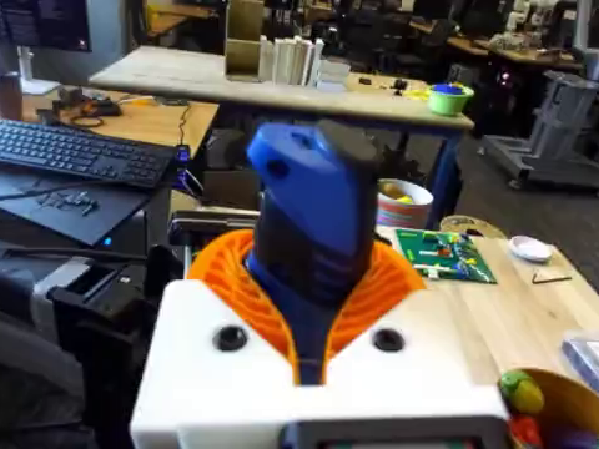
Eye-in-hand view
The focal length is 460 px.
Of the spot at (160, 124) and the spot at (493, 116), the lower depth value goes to the spot at (160, 124).
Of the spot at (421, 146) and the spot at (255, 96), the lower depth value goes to the spot at (255, 96).
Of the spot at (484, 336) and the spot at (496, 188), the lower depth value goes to the spot at (484, 336).
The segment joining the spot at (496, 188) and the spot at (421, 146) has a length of 2 ft.
